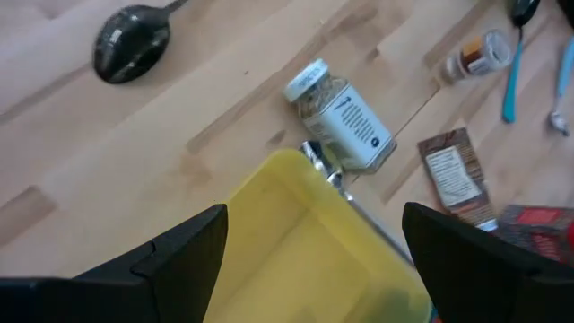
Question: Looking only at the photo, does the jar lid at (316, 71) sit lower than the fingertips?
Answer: No.

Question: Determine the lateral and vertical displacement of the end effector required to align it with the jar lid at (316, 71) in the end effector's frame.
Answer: 1.1 cm right, 4.6 cm up.

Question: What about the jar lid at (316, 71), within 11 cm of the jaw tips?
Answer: No.

